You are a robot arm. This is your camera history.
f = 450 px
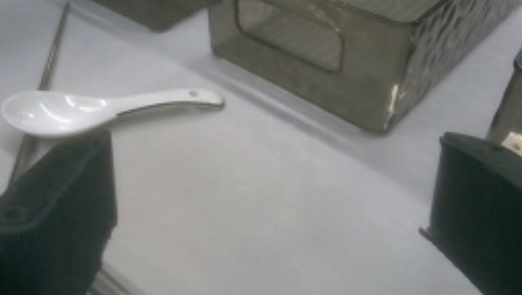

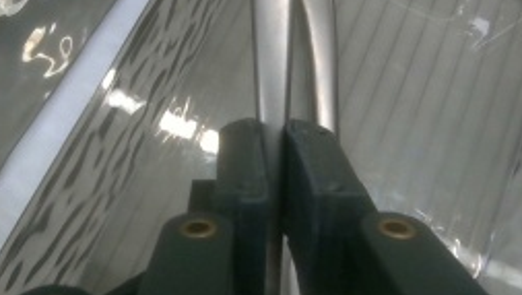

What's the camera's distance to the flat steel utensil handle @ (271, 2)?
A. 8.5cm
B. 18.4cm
A. 8.5cm
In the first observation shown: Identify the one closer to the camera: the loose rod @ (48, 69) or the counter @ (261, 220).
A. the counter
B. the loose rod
A. the counter
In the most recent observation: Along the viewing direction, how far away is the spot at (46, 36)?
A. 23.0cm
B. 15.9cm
B. 15.9cm
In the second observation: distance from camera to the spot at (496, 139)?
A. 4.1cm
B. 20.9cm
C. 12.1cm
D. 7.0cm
B. 20.9cm
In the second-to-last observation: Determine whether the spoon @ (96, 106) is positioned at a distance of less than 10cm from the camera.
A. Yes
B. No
B. No
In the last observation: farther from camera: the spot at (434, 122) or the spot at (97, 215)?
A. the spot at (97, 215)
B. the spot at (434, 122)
B. the spot at (434, 122)
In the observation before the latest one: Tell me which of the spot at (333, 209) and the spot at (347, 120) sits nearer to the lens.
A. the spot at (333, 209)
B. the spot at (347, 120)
A. the spot at (333, 209)
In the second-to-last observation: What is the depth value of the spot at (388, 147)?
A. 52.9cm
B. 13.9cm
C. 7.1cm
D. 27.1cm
D. 27.1cm
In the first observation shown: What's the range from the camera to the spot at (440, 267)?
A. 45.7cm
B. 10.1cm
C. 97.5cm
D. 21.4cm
D. 21.4cm
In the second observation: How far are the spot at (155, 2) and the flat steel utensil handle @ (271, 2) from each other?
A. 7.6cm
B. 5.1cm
B. 5.1cm
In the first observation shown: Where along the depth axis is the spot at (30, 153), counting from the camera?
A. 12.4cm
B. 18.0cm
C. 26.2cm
C. 26.2cm
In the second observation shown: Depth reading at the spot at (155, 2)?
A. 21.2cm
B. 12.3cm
B. 12.3cm
